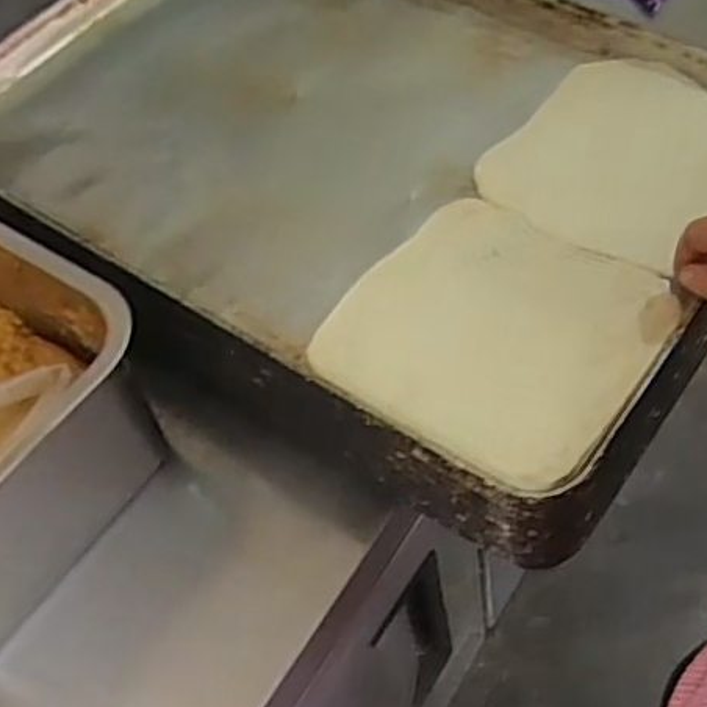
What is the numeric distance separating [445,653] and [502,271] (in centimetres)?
55.8

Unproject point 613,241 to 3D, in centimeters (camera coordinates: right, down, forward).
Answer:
(18.4, -7.8, 60.7)

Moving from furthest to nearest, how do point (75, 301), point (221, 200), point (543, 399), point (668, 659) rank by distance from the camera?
point (668, 659), point (221, 200), point (75, 301), point (543, 399)

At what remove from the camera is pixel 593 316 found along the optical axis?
571mm

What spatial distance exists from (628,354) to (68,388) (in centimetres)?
34.2

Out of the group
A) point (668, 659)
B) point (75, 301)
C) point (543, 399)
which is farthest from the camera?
point (668, 659)

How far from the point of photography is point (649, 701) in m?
1.26

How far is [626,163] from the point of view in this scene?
646 millimetres

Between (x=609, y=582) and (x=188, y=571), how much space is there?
2.935ft

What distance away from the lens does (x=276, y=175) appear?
2.244 feet

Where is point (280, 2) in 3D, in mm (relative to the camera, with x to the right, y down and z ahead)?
(-61, -310, 814)

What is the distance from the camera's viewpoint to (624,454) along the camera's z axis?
0.57 metres

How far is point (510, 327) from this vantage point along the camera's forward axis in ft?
1.88

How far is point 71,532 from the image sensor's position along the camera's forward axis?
61.5 cm

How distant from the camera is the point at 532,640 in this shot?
1.31 meters

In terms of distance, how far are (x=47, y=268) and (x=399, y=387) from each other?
0.24m

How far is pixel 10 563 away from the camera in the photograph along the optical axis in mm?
589

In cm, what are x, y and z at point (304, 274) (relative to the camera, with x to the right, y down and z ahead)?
(-3.3, -5.5, 63.3)

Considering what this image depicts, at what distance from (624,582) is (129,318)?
3.477 ft

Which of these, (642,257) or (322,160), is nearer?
(642,257)

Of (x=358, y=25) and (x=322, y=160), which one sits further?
(x=358, y=25)

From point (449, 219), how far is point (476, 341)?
0.11 m

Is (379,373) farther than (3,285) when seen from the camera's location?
No
